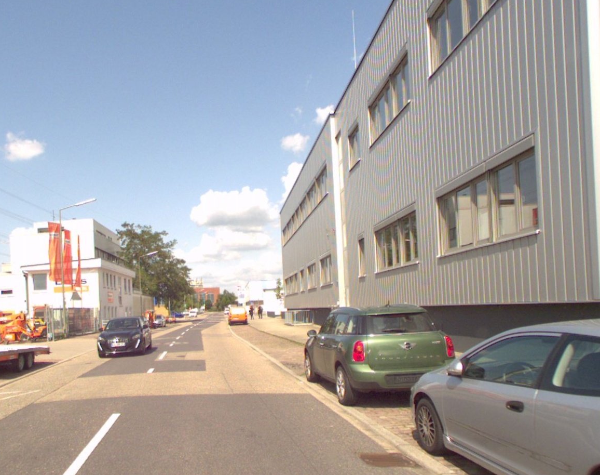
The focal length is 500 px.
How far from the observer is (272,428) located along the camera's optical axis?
622 centimetres

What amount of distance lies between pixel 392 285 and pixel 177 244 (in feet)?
204

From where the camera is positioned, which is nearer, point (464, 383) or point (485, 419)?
point (485, 419)

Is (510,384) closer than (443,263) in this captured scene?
Yes

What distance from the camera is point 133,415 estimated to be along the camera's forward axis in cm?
673

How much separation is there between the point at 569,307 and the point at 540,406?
6746 mm

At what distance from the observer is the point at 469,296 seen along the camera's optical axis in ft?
43.1

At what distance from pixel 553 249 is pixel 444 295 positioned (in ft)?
15.9

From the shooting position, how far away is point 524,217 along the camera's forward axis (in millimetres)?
12364

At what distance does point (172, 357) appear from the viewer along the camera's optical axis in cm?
1591

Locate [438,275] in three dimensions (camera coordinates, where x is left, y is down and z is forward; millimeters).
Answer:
(-3594, 1103, 14852)

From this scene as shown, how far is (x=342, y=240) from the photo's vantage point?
2676 cm

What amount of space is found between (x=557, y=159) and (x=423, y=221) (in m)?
5.94

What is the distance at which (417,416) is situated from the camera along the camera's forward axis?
5.79m

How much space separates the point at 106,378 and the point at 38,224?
62609 millimetres

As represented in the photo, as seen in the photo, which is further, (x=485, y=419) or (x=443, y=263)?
(x=443, y=263)

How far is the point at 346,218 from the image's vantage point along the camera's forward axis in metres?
25.6

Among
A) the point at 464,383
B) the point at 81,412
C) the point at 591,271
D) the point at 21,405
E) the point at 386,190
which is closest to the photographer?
the point at 464,383

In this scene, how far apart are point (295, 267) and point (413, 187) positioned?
27.2m

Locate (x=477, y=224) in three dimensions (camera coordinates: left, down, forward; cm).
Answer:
(-393, -22, 1306)

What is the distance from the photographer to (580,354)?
160 inches

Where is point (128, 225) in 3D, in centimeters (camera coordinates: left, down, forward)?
(2453, -182, 6866)

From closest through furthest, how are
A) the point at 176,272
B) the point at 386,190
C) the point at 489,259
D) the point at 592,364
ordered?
the point at 592,364 < the point at 489,259 < the point at 386,190 < the point at 176,272
